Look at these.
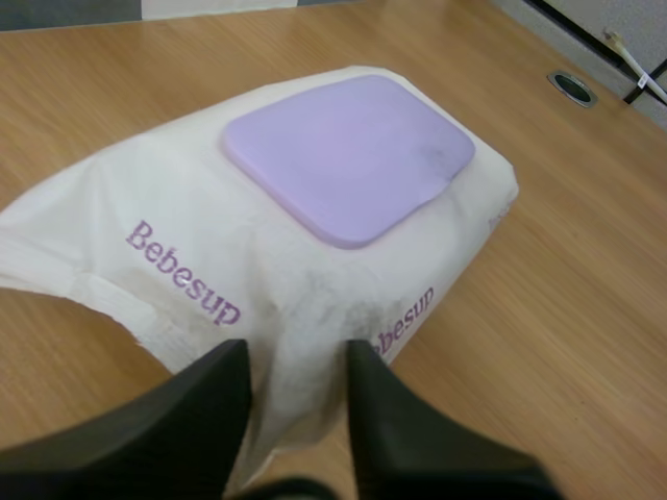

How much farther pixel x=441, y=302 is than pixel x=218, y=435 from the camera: 13.8 cm.
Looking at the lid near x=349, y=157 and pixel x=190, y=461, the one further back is the lid near x=349, y=157.
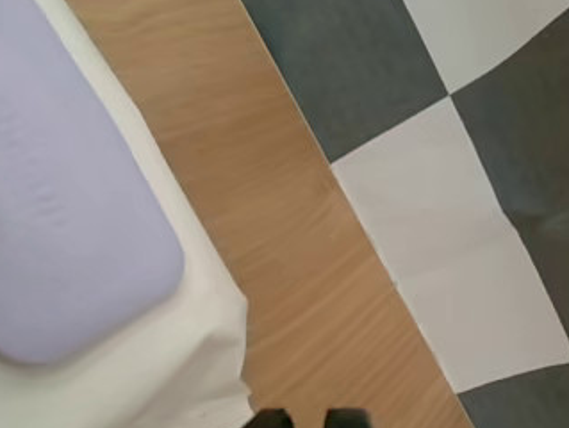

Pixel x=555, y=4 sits 28.4 cm from the camera.
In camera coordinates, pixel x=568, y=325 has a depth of 33.6 cm.
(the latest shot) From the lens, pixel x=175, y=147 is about 33.9 cm away.
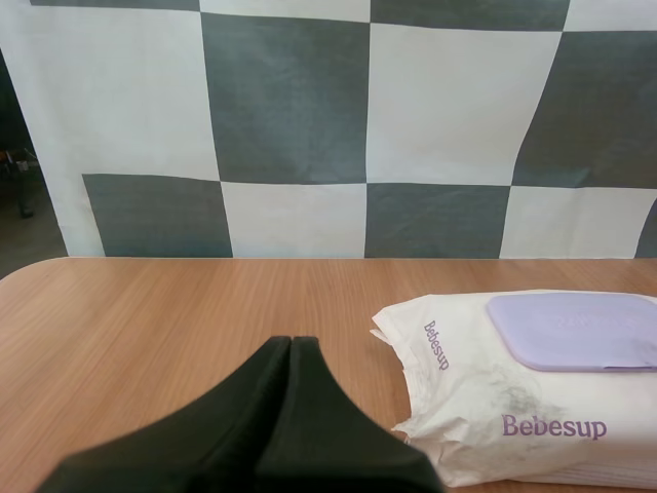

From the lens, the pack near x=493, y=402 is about 20.1 cm away.
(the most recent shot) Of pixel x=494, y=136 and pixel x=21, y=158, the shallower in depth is pixel x=494, y=136.
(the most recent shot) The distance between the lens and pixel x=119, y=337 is 34.1 cm.
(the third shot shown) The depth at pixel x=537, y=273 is 42.8 cm.
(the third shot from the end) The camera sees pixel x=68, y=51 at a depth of 23.8 cm.
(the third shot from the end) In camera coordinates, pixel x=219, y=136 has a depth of 13.5 cm.
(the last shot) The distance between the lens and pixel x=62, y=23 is 35.3 cm.
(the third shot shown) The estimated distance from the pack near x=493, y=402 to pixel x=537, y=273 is 27.0 cm.
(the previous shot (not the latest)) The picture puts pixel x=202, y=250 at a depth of 24.1 cm.
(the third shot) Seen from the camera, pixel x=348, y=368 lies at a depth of 30.9 cm.
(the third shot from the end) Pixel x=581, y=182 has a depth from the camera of 38.5 cm.
